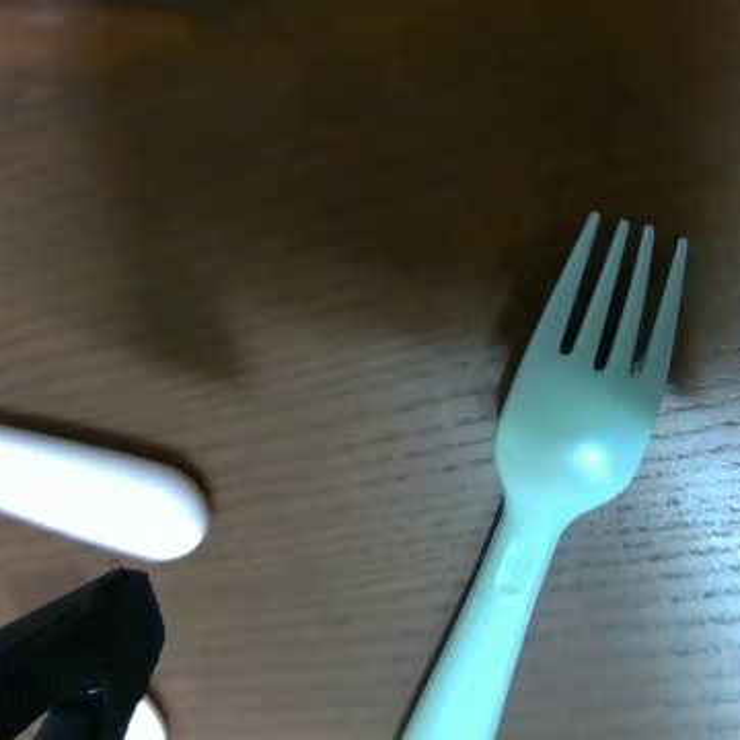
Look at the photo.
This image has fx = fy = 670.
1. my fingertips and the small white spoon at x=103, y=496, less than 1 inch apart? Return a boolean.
False
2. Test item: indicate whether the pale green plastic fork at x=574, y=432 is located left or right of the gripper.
Right, no doubt.
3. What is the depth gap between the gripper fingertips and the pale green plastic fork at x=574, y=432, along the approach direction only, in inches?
Roughly 1.0 inches ahead of the tips.
